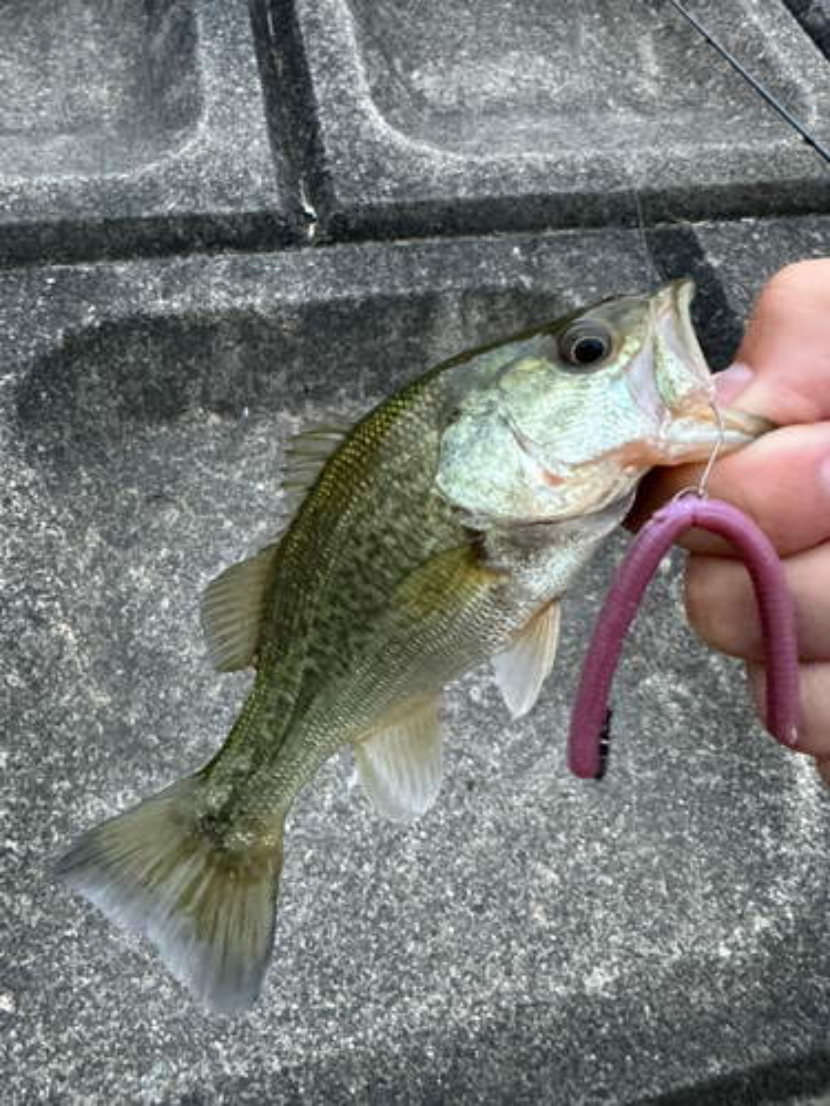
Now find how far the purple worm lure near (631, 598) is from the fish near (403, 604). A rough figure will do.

49 millimetres

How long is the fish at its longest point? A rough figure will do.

174 millimetres

